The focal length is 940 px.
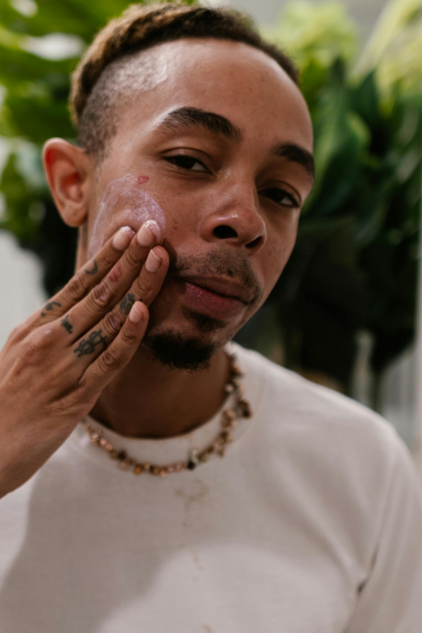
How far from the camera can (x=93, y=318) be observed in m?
0.60

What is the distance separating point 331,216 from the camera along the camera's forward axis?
127cm

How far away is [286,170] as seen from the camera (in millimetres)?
712

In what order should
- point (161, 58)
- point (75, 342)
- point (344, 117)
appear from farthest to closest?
point (344, 117), point (161, 58), point (75, 342)

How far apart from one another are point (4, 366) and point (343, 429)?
12.9 inches

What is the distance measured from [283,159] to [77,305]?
0.20 m

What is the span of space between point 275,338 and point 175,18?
66cm

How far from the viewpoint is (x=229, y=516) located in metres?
0.75

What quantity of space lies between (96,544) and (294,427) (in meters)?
0.20

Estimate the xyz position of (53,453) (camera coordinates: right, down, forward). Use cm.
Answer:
(-11, 10, 66)

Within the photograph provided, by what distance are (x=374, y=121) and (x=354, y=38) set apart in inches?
5.8

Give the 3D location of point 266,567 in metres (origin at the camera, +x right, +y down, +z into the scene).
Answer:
(0.04, 0.20, 0.75)

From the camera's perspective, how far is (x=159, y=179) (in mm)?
672

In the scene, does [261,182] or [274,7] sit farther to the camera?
[274,7]

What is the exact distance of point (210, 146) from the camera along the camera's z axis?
2.22 ft

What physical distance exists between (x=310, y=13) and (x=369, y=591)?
90cm

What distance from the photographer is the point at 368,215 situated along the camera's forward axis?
1.27 meters

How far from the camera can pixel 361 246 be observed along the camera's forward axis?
1274mm

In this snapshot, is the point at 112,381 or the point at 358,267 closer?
the point at 112,381

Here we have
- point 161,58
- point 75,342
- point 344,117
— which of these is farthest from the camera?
point 344,117

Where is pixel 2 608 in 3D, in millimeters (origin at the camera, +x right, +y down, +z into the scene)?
(-162, 226, 715)

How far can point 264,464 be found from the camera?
777 mm

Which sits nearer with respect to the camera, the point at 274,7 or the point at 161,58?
the point at 161,58
